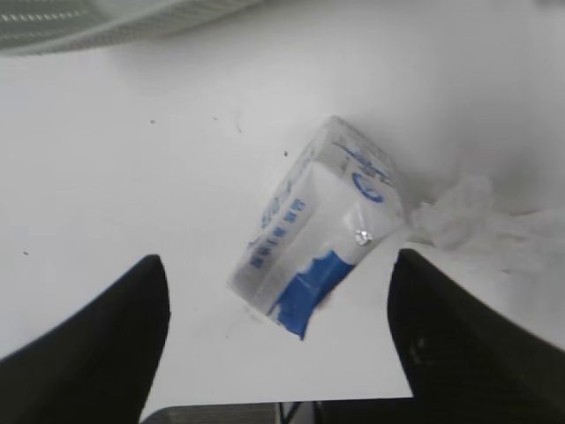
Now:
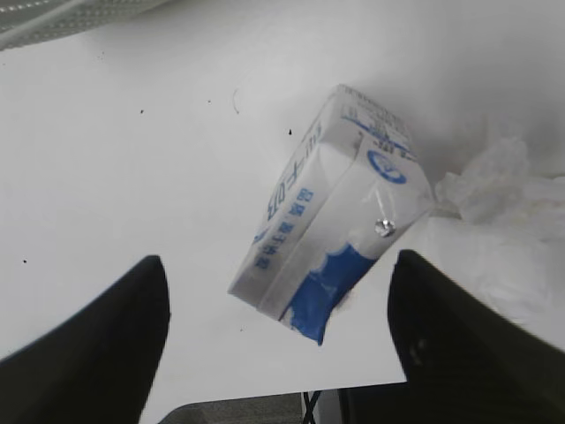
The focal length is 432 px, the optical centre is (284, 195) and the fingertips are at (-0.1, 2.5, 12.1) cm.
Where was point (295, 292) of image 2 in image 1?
[283, 291]
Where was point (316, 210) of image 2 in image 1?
[306, 219]
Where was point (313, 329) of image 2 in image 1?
[297, 325]
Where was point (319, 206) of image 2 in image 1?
[308, 216]
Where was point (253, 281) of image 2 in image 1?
[248, 278]
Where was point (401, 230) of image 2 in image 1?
[376, 241]
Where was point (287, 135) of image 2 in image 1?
[282, 156]
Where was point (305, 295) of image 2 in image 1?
[292, 293]
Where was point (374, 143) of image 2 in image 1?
[359, 167]
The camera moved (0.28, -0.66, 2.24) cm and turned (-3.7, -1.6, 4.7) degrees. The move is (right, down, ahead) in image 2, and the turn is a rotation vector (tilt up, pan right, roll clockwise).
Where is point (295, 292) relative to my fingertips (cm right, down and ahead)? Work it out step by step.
Same point in image 1: (283, 291)
Lens distortion: small
Without the rotation = (283, 291) rotated by (3.7, 1.6, -4.7) degrees = (302, 261)
Disparity in y = 261 - 292 = -31 px
Pixels from centre = 261 - 195 = 66 px
Depth = (focal length · move down - pixels from centre · move ahead) / disparity = (432 · (-0.66) - 66 · 2.24) / (-31) = (-285.12 - 147.84) / (-31) = -432.96 / (-31) = 14.0 cm
Right of the camera = (x - centre x) · depth / focal length = (295 - 284) · 14.0 / 432 = 0.4 cm
Down from the camera = (y - centre y) · depth / focal length = (292 - 195) · 14.0 / 432 = 3.1 cm
From the fingertips = (right, down, depth) - fingertips = (0.4, 3.1, 14.0) - (-0.1, 2.5, 12.1) = (0.5, 0.6, 1.9) cm
If I closed now, would that point be between the fingertips? maybe
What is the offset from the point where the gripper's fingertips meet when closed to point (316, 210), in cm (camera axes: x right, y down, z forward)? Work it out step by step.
Same point in image 1: (306, 219)
Lens distortion: small
Without the rotation = (306, 219) rotated by (3.7, 1.6, -4.7) degrees = (319, 189)
Disparity in y = 189 - 210 = -21 px
Pixels from centre = 189 - 195 = -6 px
Depth = (focal length · move down - pixels from centre · move ahead) / disparity = (432 · (-0.66) - (-6) · 2.24) / (-21) = (-285.12 - (-13.44)) / (-21) = -271.68 / (-21) = 12.9 cm
Right of the camera = (x - centre x) · depth / focal length = (316 - 284) · 12.9 / 432 = 1.0 cm
Down from the camera = (y - centre y) · depth / focal length = (210 - 195) · 12.9 / 432 = 0.4 cm
From the fingertips = (right, down, depth) - fingertips = (1.0, 0.4, 12.9) - (-0.1, 2.5, 12.1) = (1.1, -2.1, 0.8) cm
If I closed now, would that point be between the fingertips? no
